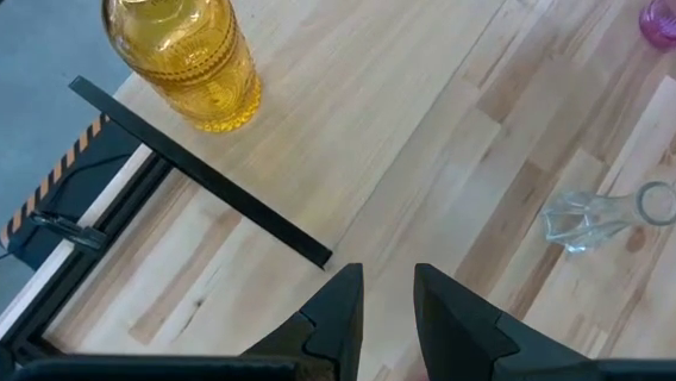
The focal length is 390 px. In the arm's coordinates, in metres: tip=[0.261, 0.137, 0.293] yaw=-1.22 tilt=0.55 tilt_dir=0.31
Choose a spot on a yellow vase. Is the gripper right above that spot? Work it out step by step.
Yellow vase: pixel (174, 33)
Going straight down, the gripper lands at: (362, 289)
Offset right in the picture ≈ -0.098 m
Offset up in the picture ≈ 0.120 m
Picture right, in the arm's axes = (cos(yaw), sin(yaw)) = (cos(-1.22), sin(-1.22)) = (0.344, -0.939)
Picture up, in the arm's axes = (-sin(yaw), cos(yaw)) = (0.939, 0.344)
Move = offset right × picture right + offset up × picture up = -0.098 × (0.344, -0.939) + 0.120 × (0.939, 0.344) = (0.079, 0.133) m
Goal = tip + move = (0.261, 0.137) + (0.079, 0.133) = (0.340, 0.270) m
Length of the move = √(0.079² + 0.133²) = 0.155 m
Lined up (within 0.02 m)? 0.155 ≥ 0.02, so no
